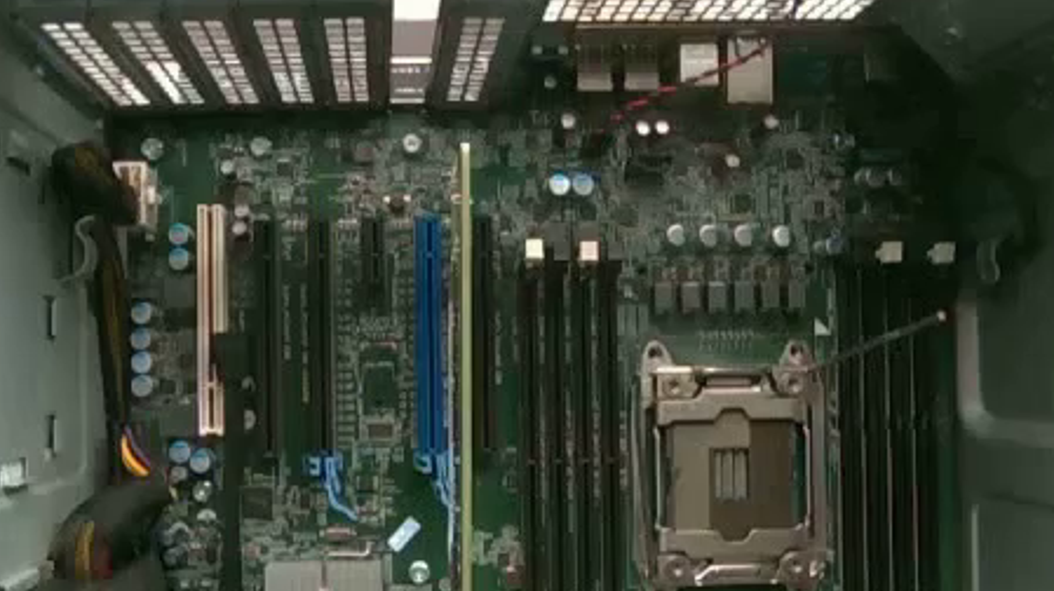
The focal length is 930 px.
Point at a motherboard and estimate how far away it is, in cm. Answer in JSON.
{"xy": [677, 488], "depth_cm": 35.7}
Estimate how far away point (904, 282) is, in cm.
36.2
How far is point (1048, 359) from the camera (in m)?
0.31
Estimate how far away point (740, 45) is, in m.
0.36
